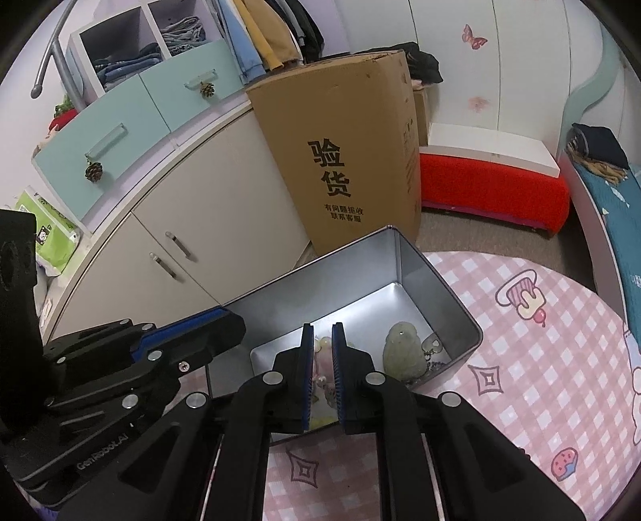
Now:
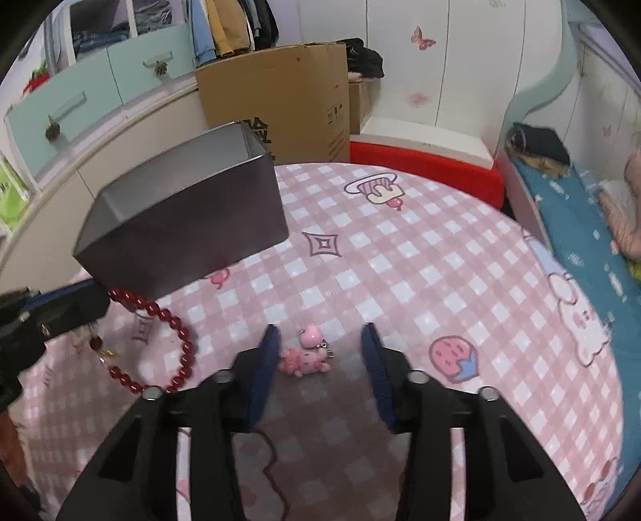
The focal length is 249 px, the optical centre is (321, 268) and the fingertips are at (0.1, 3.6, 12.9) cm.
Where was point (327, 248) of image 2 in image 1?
[492, 384]
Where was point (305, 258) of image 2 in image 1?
[474, 397]
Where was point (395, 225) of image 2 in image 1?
[541, 348]
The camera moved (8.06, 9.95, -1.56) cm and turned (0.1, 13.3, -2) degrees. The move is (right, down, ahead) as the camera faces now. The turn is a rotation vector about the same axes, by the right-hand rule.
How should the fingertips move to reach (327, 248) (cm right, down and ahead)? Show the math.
Match in image 1: (492, 384)
Lens distortion: too large to triangulate
Estimated depth: about 17.0 cm
Right of the camera = (x - centre x) * depth / focal length = (327 - 321) * 17.0 / 249 = 0.4 cm
Down from the camera = (y - centre y) * depth / focal length = (248 - 268) * 17.0 / 249 = -1.4 cm
Offset = (right, down, depth) - fingertips = (0.4, -1.4, 17.0) - (0.1, 3.6, 12.9) = (0.3, -5.0, 4.1) cm
If I closed now, would that point be between the fingertips? no
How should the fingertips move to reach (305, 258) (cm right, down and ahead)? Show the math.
Match in image 1: (474, 397)
Lens distortion: too large to triangulate
Estimated depth: about 16.5 cm
Right of the camera = (x - centre x) * depth / focal length = (305 - 321) * 16.5 / 249 = -1.1 cm
Down from the camera = (y - centre y) * depth / focal length = (258 - 268) * 16.5 / 249 = -0.7 cm
Offset = (right, down, depth) - fingertips = (-1.1, -0.7, 16.5) - (0.1, 3.6, 12.9) = (-1.2, -4.3, 3.6) cm
If I closed now, would that point be between the fingertips? no
